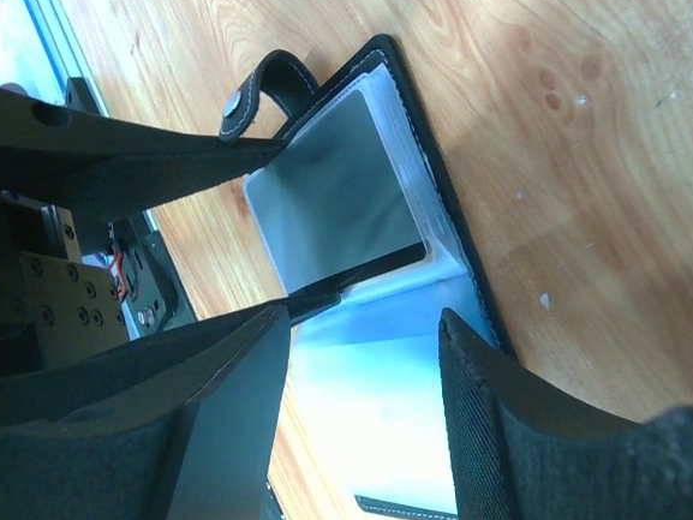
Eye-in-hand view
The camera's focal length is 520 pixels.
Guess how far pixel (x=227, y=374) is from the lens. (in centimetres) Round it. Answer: 10 centimeters
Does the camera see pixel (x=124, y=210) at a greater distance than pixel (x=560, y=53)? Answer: yes
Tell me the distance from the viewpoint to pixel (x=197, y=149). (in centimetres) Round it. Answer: 17 centimeters
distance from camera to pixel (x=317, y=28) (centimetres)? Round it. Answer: 18 centimeters
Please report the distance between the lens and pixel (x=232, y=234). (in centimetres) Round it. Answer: 27 centimeters
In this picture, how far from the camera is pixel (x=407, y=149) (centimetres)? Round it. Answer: 15 centimeters
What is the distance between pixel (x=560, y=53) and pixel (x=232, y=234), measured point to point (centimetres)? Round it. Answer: 19 centimeters
